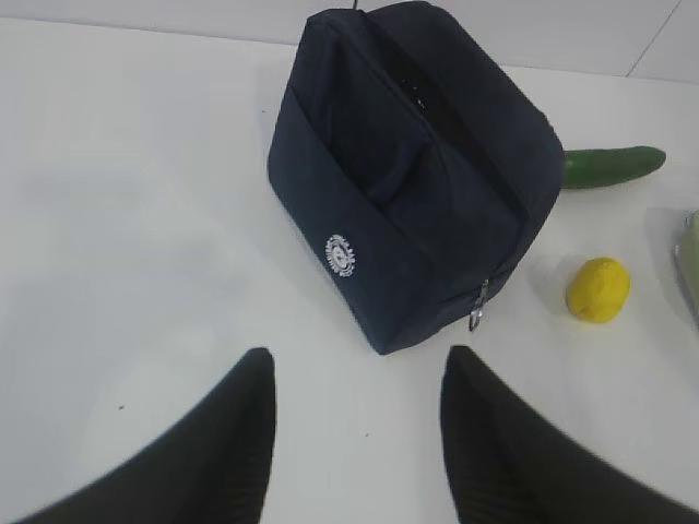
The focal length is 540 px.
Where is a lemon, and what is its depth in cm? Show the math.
Location: (597, 292)
Opposite edges: (584, 319), (614, 259)
Size in pixels = √((614 - 584)² + (319 - 259)²) = 67 px
Real size ≈ 6.0 cm
Depth = focal length × real size / size in pixels = 540 × 6.0 / 67 = 48.4 cm
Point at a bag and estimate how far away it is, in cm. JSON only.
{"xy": [416, 168], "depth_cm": 34.1}
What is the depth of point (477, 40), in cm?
68.2
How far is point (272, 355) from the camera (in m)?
0.423
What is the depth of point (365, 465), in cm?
39.1
